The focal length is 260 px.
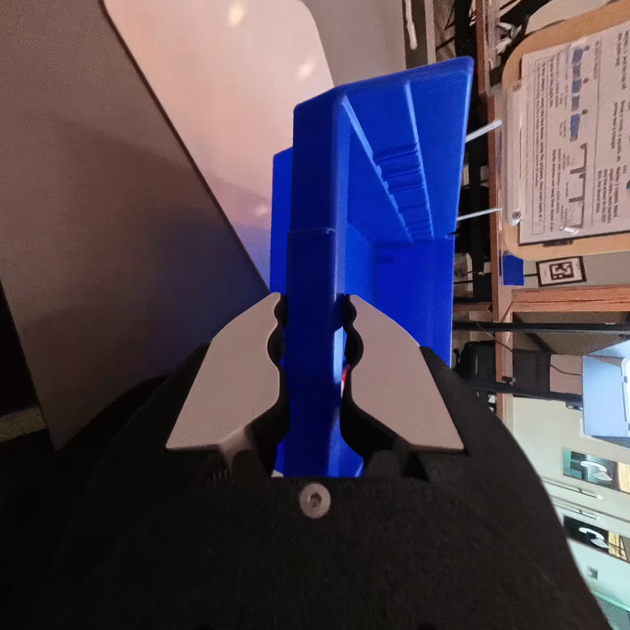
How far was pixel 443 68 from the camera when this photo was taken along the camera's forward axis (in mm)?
117

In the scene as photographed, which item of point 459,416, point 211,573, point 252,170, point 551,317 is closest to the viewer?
point 211,573

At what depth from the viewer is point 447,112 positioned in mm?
137

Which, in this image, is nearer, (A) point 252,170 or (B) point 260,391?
(B) point 260,391

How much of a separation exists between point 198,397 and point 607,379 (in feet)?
2.878

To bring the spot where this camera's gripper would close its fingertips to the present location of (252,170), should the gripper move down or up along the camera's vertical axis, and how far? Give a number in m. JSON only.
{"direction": "up", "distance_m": 0.116}

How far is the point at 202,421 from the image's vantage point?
6.8 centimetres

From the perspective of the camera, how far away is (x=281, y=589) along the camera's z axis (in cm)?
4.0

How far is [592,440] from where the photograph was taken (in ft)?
12.342

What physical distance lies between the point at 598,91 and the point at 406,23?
0.333 meters

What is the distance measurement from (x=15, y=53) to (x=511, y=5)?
2734 mm

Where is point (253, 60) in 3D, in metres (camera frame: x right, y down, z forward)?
(-0.053, -0.217, 0.226)

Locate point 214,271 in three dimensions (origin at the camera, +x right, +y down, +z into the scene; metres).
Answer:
(-0.077, -0.033, 0.201)

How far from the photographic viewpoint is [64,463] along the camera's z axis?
0.130 meters

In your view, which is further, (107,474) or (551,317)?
(551,317)

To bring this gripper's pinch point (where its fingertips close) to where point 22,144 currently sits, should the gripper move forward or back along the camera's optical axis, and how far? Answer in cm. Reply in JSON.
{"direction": "back", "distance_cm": 1.8}

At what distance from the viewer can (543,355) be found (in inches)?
95.48

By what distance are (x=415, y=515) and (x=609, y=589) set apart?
6944 mm

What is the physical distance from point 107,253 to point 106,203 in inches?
1.12

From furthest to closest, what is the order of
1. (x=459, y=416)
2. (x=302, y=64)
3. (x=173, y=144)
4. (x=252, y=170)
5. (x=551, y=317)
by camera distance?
(x=551, y=317)
(x=302, y=64)
(x=252, y=170)
(x=173, y=144)
(x=459, y=416)

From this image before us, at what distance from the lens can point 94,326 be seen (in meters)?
0.148

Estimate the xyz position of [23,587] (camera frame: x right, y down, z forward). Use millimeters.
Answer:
(-126, 118, 114)

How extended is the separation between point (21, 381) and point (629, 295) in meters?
3.028

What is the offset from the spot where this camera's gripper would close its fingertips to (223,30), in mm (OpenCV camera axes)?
(-70, -213, 61)

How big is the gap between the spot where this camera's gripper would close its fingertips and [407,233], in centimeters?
19.7

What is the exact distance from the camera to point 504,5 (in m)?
1.646

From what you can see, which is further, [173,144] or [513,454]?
[173,144]
